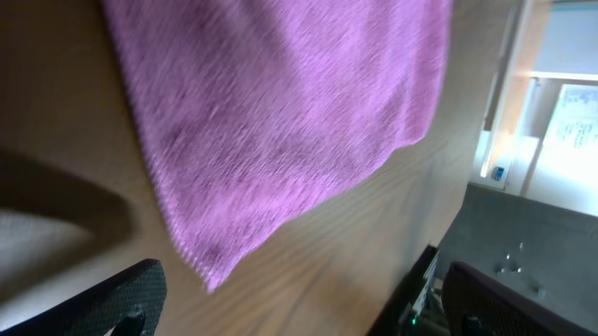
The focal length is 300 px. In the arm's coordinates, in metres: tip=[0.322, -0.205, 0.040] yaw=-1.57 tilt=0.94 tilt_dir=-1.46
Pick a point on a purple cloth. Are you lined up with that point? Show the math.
Purple cloth: at (283, 88)
Where the gripper would land if lowered vertically: (196, 222)
Error right in the picture ≈ 0.054 m
Error up in the picture ≈ 0.049 m
Picture right, in the arm's axes = (cos(yaw), sin(yaw)) = (cos(-1.57), sin(-1.57)) = (0.001, -1.000)
Picture up, in the arm's axes = (-sin(yaw), cos(yaw)) = (1.000, 0.001)
Move = error right × picture right + error up × picture up = 0.054 × (0.001, -1.000) + 0.049 × (1.000, 0.001) = (0.049, -0.054) m
New position = tip + move = (0.322, -0.205) + (0.049, -0.054) = (0.371, -0.259) m
Length of the move = √(0.049² + (-0.054)²) = 0.073 m
Lined up (within 0.02 m)? 0.073 ≥ 0.02, so no
